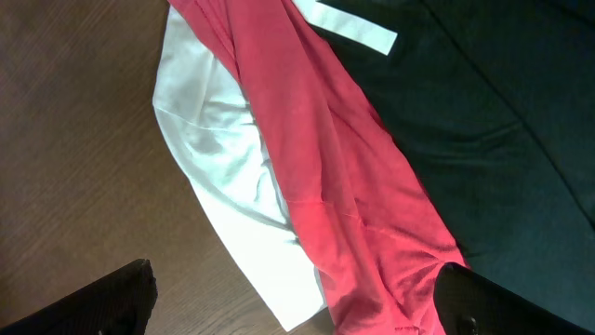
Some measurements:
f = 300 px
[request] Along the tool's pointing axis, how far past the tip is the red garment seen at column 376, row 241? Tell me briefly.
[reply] Looks like 111 mm.
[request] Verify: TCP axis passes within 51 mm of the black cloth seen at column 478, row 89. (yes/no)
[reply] No
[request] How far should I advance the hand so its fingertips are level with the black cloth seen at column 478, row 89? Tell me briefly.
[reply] 130 mm ahead.
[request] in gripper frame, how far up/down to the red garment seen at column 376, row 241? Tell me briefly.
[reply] The gripper should go 74 mm down.
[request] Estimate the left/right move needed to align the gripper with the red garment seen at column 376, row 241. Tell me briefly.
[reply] That's 61 mm to the right.
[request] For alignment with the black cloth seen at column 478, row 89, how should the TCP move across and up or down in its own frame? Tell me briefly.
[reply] It's 121 mm to the right and 35 mm up.
